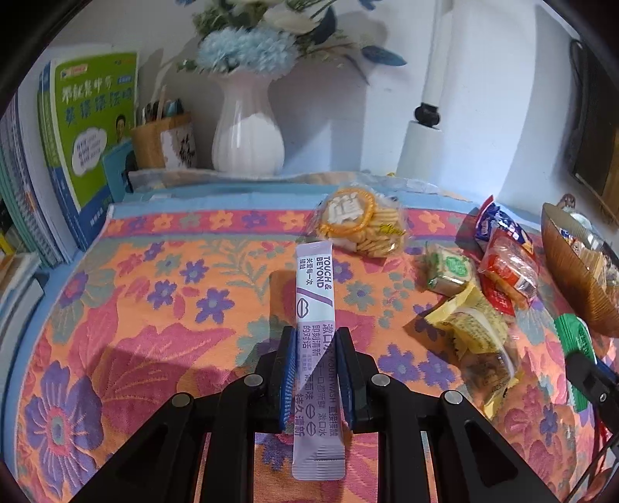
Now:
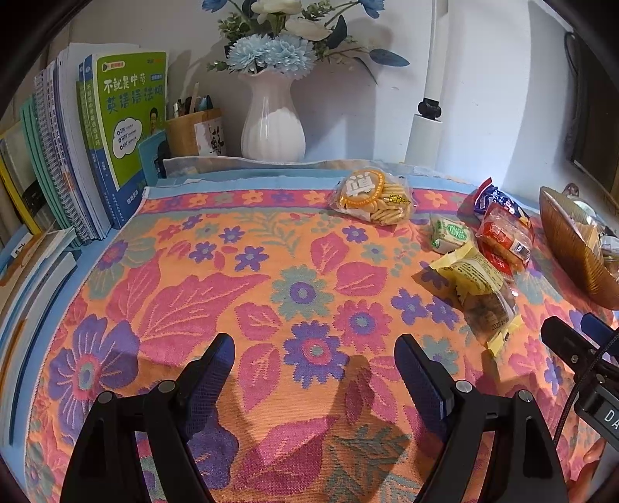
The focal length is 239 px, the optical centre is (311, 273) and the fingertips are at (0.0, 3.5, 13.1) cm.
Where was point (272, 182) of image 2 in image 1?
[244, 201]
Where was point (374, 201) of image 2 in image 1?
[361, 230]
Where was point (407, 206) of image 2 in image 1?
[400, 237]
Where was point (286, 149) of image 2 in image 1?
[262, 160]
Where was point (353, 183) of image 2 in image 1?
[337, 207]
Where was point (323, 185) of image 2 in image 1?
[302, 205]
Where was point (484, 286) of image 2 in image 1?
[487, 345]
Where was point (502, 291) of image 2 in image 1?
[505, 344]
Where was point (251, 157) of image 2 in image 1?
[222, 169]
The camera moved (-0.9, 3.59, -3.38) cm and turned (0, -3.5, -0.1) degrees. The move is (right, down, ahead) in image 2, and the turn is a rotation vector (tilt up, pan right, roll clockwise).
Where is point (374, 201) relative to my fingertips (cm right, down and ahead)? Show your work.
Match in image 1: (361, 230)
Lens distortion: too large to triangulate
Estimated depth ≈ 22.2 cm
Right of the camera ≈ 6.2 cm
Down from the camera ≈ -7.1 cm
From the fingertips = (right, down, depth) - fingertips = (6.2, -7.1, 22.2) - (0.0, 3.5, 13.1) = (6.2, -10.6, 9.1) cm
Between the fingers? no
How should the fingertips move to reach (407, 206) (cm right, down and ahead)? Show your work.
Match in image 1: (400, 237)
Lens distortion: too large to triangulate
Estimated depth ≈ 21.7 cm
Right of the camera ≈ 9.6 cm
Down from the camera ≈ -6.6 cm
From the fingertips = (right, down, depth) - fingertips = (9.6, -6.6, 21.7) - (0.0, 3.5, 13.1) = (9.6, -10.1, 8.6) cm
Between the fingers? no
